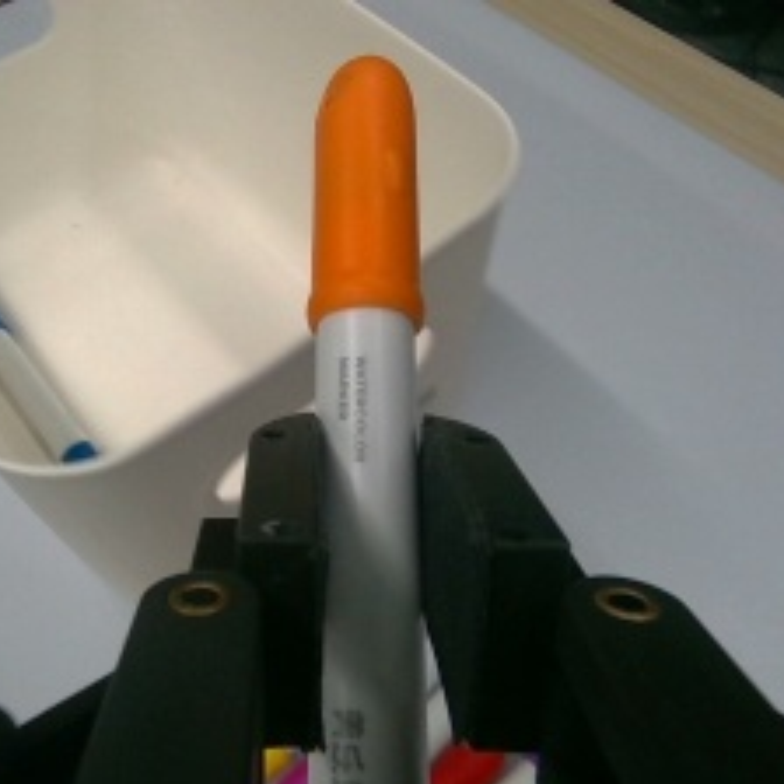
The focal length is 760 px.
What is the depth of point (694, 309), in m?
0.362
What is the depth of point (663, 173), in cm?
40.9
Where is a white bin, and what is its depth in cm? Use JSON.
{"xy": [89, 180], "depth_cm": 40.9}
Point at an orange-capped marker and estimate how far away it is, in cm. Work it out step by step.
Pixel: (362, 124)
Endpoints: (316, 192), (414, 192)
Size in pixels = 414 - 316 = 98 px
True size: about 1.6 cm
Distance from the camera = focal length * true size / size in pixels = 760 * 1.6 / 98 = 12.4 cm
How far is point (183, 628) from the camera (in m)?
0.065
